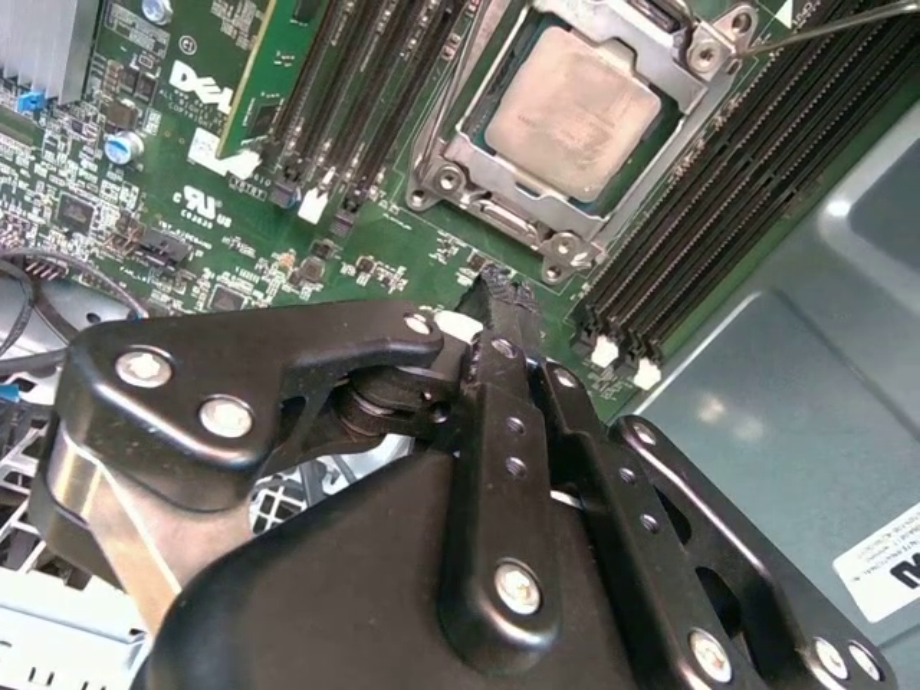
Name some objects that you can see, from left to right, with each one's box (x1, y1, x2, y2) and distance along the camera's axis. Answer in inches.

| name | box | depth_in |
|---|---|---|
| green motherboard | [0, 0, 773, 418] | 7.5 |
| silver capacitor | [104, 131, 144, 165] | 7.0 |
| black memory slot | [273, 0, 351, 147] | 6.9 |
| black memory slot | [296, 0, 388, 170] | 6.5 |
| black memory slot | [325, 0, 418, 175] | 6.5 |
| black memory slot | [354, 0, 463, 200] | 6.7 |
| black memory slot | [585, 1, 857, 312] | 6.8 |
| black memory slot | [617, 32, 865, 328] | 7.8 |
| black memory slot | [624, 33, 896, 338] | 7.8 |

